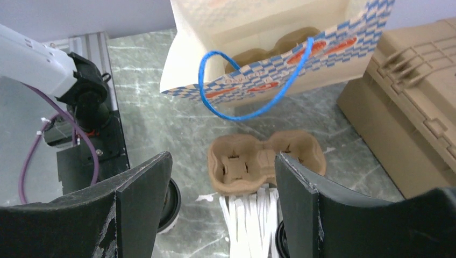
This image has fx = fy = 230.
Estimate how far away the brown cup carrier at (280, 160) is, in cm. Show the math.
Actual size ≈ 21.3 cm
Edge pixels: (208, 167), (324, 156)
Size in the image = sqrt((324 - 208)^2 + (167 - 156)^2) = 117 px
Distance from the camera = focal length * actual size / size in the image = 230 * 21.3 / 117 = 41.9 cm
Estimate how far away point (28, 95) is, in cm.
52.4
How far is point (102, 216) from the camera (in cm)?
7.2
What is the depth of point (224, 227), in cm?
42.3
